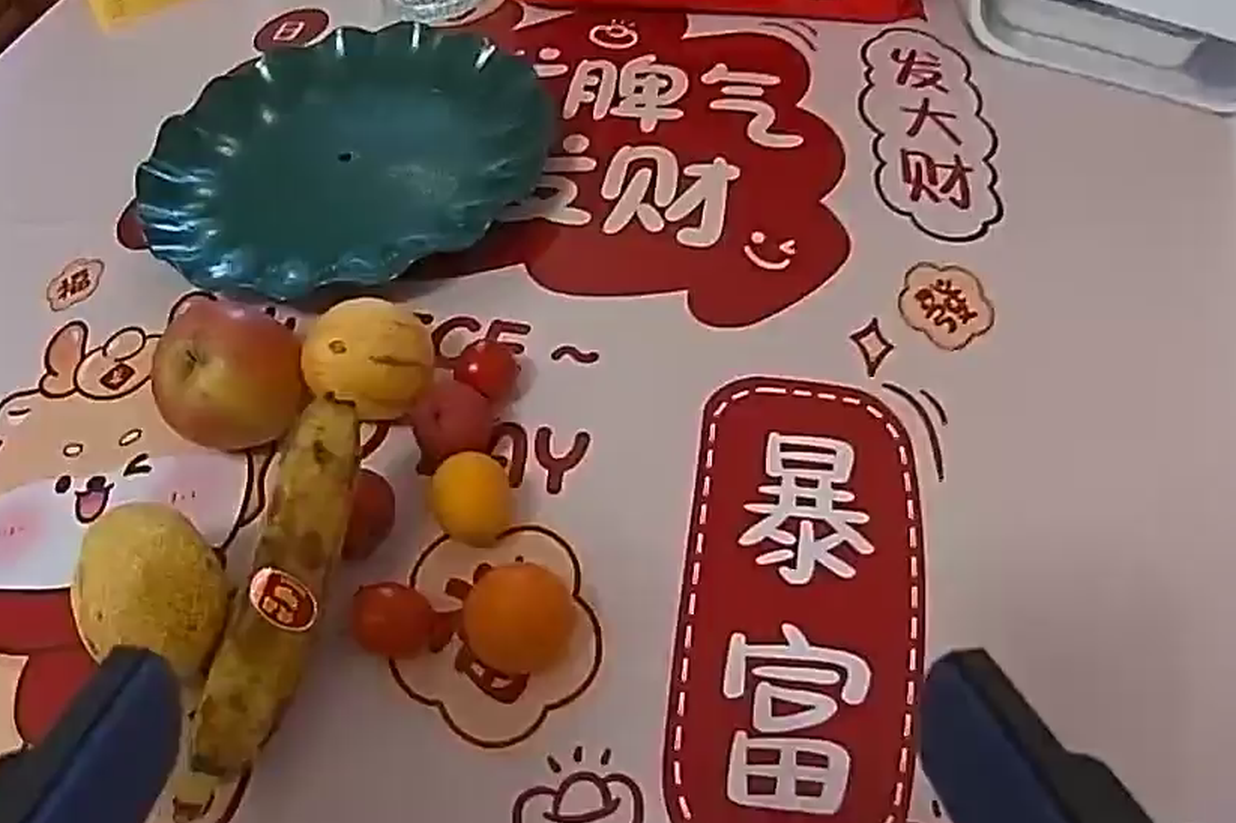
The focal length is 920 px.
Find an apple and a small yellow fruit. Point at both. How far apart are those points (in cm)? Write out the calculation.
Apple: at (224, 365), depth ≈ 35.4 cm
Small yellow fruit: at (473, 487), depth ≈ 34.6 cm
Difference in the image plane ≈ 11.2 cm
Depth difference = 35.4 - 34.6 = 0.8 cm
Distance = √(difference in the image plane² + depth difference²) = √(11.2² + 0.8²) = 11.2 cm
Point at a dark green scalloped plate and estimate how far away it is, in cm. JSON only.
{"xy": [358, 155], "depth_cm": 50.4}
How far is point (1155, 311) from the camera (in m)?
0.412
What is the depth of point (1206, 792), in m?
0.268
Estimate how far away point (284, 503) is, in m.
0.309
